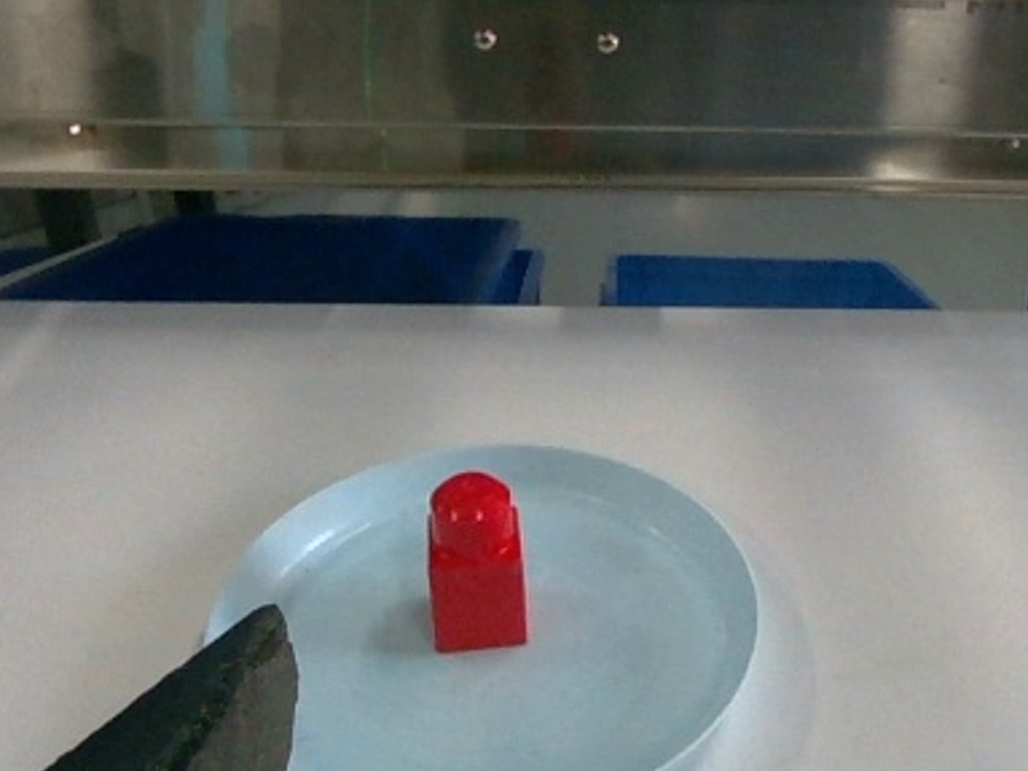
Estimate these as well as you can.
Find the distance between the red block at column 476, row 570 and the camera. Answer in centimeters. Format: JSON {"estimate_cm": 34.7}
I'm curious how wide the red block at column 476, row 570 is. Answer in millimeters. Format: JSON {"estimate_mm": 29}
